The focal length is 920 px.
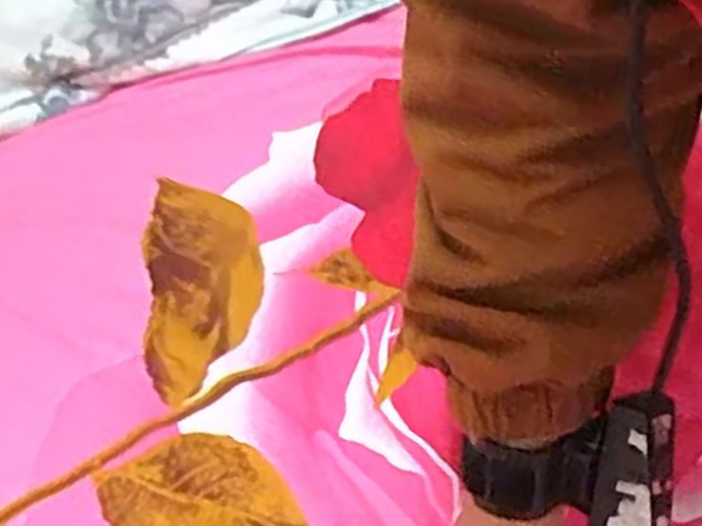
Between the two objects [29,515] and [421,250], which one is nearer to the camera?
[421,250]

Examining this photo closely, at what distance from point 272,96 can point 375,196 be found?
172 millimetres

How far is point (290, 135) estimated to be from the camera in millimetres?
743

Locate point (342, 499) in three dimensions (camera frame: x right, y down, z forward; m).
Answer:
(-0.003, 0.136, 0.552)

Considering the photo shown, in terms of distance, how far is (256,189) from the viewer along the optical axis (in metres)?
0.710

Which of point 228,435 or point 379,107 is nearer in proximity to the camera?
point 228,435

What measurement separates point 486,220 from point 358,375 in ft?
0.785

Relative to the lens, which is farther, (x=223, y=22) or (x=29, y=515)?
(x=223, y=22)

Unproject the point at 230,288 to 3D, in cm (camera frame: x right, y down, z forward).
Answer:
(-8.0, 1.6, 65.9)

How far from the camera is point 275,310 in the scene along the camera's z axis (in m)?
0.636

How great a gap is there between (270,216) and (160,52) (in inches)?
8.27

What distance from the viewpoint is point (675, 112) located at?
376 millimetres

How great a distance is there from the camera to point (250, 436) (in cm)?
58.4

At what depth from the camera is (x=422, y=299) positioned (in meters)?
0.404

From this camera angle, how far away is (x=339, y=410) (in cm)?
58.1

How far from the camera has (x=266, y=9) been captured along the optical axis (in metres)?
0.815

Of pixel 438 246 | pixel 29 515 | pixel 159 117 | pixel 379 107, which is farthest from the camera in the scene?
pixel 159 117

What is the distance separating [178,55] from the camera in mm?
810

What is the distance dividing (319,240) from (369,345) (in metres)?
0.096

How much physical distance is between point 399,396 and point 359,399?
0.025 meters

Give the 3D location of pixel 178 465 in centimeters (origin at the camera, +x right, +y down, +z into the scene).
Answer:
(-10.0, 11.9, 58.1)

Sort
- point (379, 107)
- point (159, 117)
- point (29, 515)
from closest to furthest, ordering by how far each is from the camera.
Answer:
point (29, 515)
point (379, 107)
point (159, 117)

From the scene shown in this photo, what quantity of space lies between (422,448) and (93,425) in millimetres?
215
